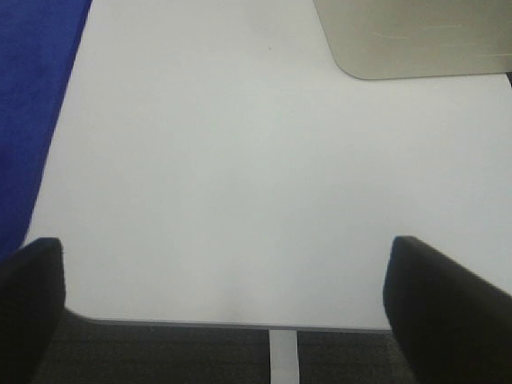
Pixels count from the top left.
Looking at the image, how far left or right of the fingertips is the towel at pixel (0, 96) (m)? Reply in plain English.

The horizontal offset in the image from the tool tip to the towel at pixel (0, 96) is 0.194 m left.

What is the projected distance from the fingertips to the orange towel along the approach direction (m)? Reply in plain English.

The camera can't see the orange towel from here.

